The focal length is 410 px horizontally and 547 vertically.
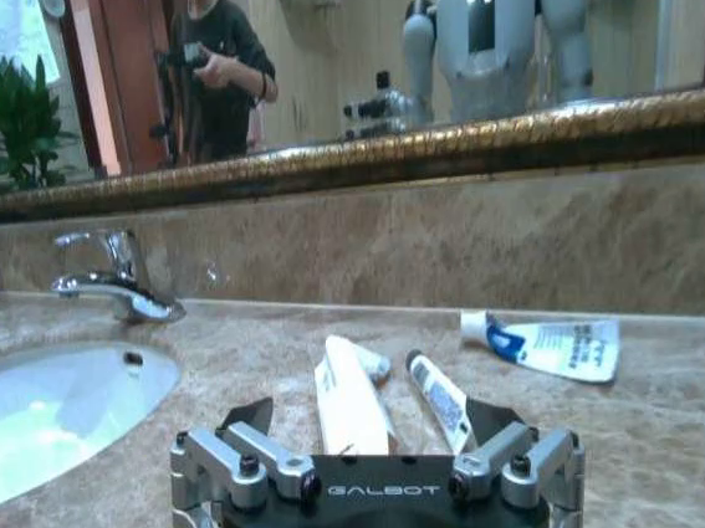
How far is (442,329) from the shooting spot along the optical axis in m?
0.483

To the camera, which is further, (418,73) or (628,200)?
(418,73)

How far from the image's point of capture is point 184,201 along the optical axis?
0.601 m

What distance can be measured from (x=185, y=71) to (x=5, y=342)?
44.97 inches

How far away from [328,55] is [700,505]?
2920 mm

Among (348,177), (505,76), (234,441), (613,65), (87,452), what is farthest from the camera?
(613,65)

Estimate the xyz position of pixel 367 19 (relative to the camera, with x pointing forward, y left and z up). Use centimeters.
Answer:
(286.5, -10.3, 128.5)

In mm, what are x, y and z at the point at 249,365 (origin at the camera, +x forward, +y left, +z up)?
(418, 108, -80)

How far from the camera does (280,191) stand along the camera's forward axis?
1.787ft

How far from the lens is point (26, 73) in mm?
1167

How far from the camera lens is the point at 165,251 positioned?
2.069ft

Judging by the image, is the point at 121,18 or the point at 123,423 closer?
the point at 123,423

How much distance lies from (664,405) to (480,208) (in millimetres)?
244

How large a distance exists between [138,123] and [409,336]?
94.09 inches

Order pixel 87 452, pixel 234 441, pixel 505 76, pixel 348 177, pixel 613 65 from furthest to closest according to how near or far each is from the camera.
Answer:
1. pixel 613 65
2. pixel 505 76
3. pixel 348 177
4. pixel 87 452
5. pixel 234 441

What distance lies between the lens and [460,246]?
0.516 meters

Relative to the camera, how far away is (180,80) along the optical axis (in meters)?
1.545

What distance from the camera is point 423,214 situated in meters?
0.525

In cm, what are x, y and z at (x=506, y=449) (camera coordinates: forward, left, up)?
(14.0, -5.4, -4.9)

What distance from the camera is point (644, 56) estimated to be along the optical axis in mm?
2134

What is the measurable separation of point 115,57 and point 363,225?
8.059ft

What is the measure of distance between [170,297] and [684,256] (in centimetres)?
67.6
